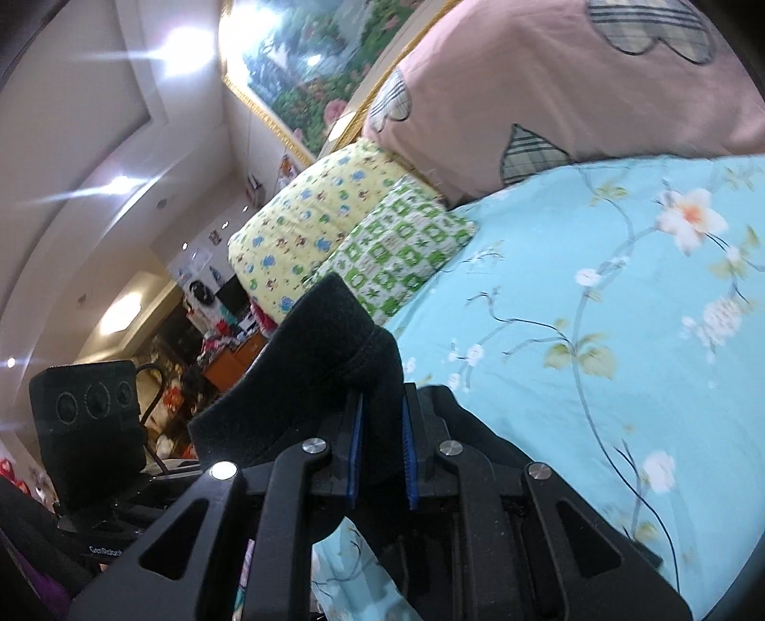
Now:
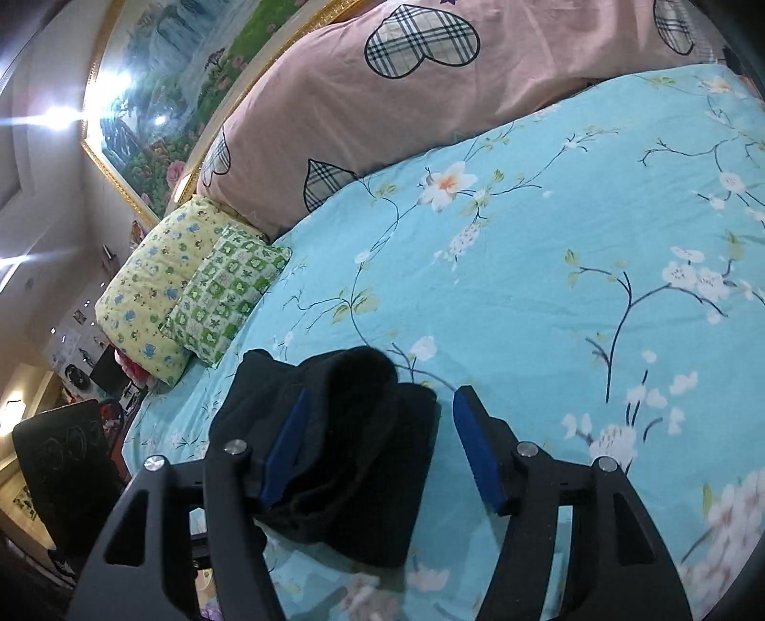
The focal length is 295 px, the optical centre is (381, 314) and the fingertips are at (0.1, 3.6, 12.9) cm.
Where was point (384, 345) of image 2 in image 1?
[613, 439]
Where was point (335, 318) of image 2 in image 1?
[550, 360]
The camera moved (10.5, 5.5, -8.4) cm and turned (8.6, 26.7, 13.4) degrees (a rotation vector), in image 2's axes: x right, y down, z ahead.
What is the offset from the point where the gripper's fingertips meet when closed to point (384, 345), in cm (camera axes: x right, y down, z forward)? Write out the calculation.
Same point in image 1: (613, 439)
Lens distortion: too large to triangulate
Depth: about 28.3 cm
Right of the camera = (x - centre x) * depth / focal length = (384 - 381) * 28.3 / 295 = 0.3 cm
Down from the camera = (y - centre y) * depth / focal length = (345 - 314) * 28.3 / 295 = 3.0 cm
From the fingertips = (right, down, depth) - fingertips = (0.3, 3.0, 28.3) - (0.1, 3.6, 12.9) = (0.2, -0.6, 15.4) cm
Between the fingers? no
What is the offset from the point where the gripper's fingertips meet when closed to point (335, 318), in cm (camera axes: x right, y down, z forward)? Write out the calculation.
Same point in image 1: (550, 360)
Lens distortion: too large to triangulate
Depth: about 37.8 cm
Right of the camera = (x - centre x) * depth / focal length = (335 - 381) * 37.8 / 295 = -5.9 cm
Down from the camera = (y - centre y) * depth / focal length = (318 - 314) * 37.8 / 295 = 0.5 cm
From the fingertips = (right, down, depth) - fingertips = (-5.9, 0.5, 37.8) - (0.1, 3.6, 12.9) = (-6.0, -3.1, 24.9) cm
Between the fingers? no
